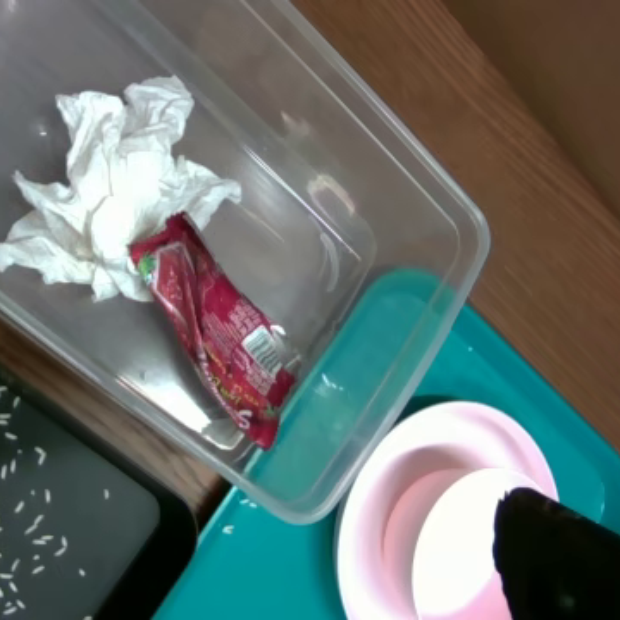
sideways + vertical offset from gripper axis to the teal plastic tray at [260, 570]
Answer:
right by 1.9 centimetres / down by 22.1 centimetres
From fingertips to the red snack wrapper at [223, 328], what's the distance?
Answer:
21.7 centimetres
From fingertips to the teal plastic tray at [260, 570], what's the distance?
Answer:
27.8 centimetres
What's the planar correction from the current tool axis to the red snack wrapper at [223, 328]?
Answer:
left by 0.4 centimetres / down by 7.2 centimetres
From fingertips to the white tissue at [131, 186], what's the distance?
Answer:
21.0 centimetres
